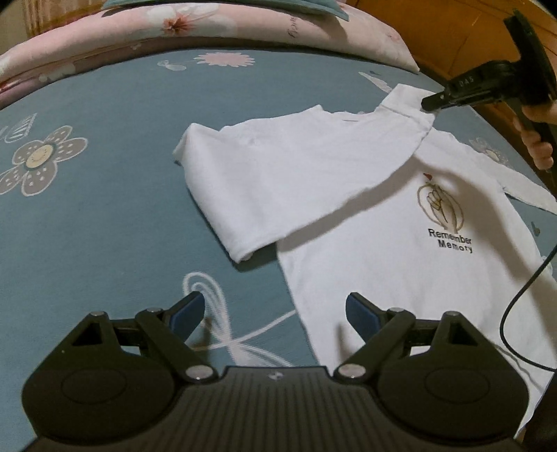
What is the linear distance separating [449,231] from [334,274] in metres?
0.178

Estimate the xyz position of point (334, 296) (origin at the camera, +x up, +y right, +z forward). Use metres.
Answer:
(-0.049, 0.047, 0.201)

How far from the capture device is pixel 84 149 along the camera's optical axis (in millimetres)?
272

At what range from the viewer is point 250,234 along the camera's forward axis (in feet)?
0.673

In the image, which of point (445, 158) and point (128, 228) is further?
point (445, 158)

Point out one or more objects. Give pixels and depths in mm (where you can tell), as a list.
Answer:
- black cable (515, 298)
- shirt (383, 243): 242 mm

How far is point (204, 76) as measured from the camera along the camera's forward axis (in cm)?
44.0

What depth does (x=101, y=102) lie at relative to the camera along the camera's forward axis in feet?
1.168

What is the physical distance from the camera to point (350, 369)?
0.061 metres

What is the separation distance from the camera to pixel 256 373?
0.060 metres

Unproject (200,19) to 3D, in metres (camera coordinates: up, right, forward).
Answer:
(0.572, -0.199, 0.488)

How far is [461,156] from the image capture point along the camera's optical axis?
39.7 cm

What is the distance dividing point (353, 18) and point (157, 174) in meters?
0.904

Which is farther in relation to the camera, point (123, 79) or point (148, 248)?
point (123, 79)

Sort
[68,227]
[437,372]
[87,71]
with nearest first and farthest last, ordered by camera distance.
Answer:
1. [437,372]
2. [68,227]
3. [87,71]

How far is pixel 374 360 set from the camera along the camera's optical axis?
0.065 metres

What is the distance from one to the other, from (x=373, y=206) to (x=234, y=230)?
15.8 centimetres

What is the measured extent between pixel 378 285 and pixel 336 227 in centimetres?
6.9
